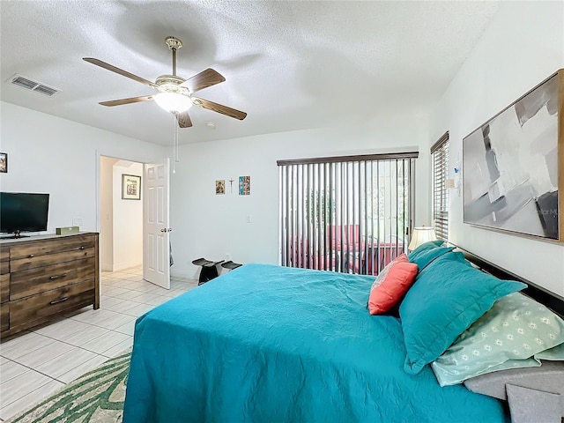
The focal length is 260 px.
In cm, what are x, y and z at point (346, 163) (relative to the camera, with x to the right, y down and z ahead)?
(95, -71, 379)

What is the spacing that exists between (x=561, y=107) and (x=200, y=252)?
15.9ft

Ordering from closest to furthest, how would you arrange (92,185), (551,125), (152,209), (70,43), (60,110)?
(551,125)
(70,43)
(60,110)
(92,185)
(152,209)

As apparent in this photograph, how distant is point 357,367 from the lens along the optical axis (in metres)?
1.10

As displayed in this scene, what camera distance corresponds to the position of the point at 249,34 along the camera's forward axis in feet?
5.82

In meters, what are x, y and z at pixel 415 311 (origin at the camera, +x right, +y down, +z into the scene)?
(0.63, 0.47, 1.22)

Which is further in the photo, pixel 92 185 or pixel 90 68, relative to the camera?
pixel 92 185

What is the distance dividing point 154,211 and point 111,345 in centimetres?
241

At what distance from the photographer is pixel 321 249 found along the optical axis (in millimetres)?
3963

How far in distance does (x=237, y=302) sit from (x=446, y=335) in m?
1.20

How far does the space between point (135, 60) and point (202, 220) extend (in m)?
3.16

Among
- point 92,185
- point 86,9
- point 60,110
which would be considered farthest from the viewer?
point 92,185

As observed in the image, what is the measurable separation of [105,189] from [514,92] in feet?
21.1

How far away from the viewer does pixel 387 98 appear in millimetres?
2842

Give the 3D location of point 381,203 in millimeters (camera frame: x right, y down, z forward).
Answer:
(1400, -118, 3639)

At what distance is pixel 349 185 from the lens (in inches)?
149

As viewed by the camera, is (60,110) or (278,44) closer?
(278,44)

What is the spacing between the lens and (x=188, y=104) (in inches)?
78.1

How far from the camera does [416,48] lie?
191 centimetres

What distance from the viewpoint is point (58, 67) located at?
2199mm

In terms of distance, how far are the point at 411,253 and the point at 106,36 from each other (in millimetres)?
2842

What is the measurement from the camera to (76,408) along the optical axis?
175 cm
